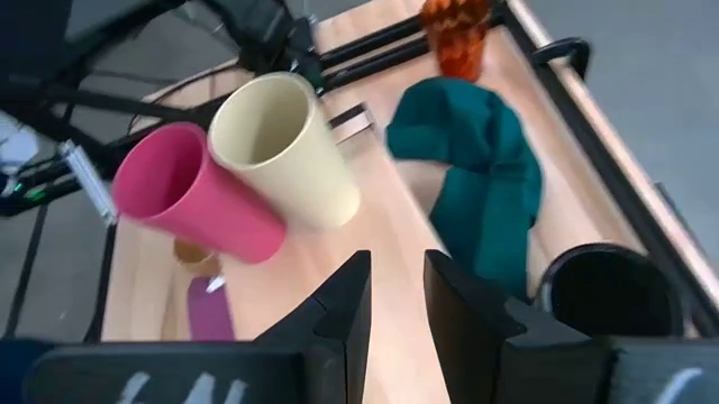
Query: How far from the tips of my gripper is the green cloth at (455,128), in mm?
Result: 397 mm
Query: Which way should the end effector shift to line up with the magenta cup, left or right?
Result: left
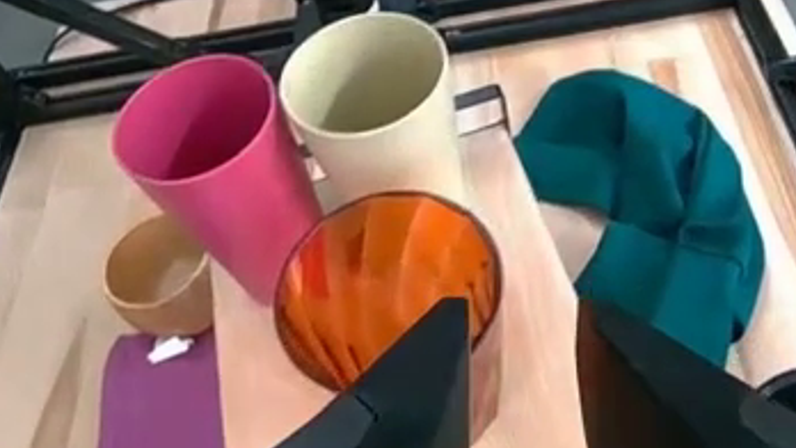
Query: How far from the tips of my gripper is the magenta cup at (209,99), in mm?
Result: 299 mm
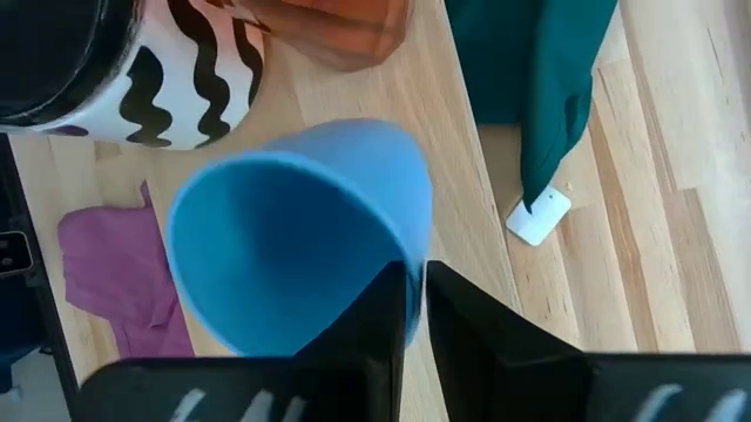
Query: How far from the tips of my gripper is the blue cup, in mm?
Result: 64 mm
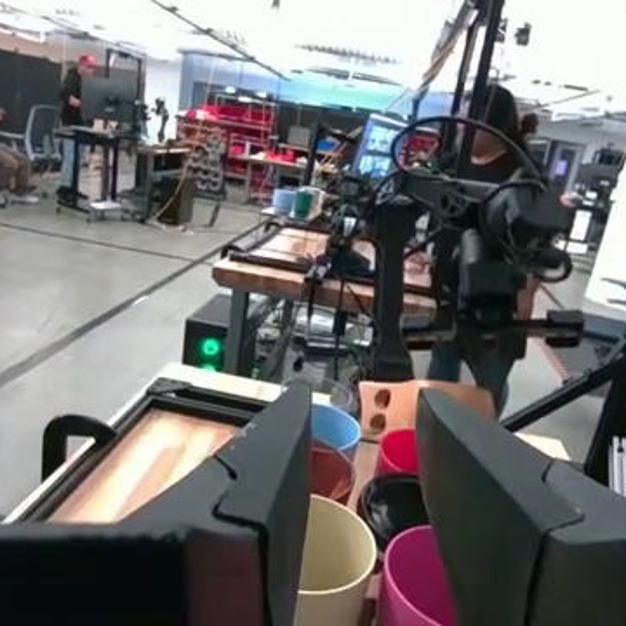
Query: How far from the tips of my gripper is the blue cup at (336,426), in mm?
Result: 371 mm
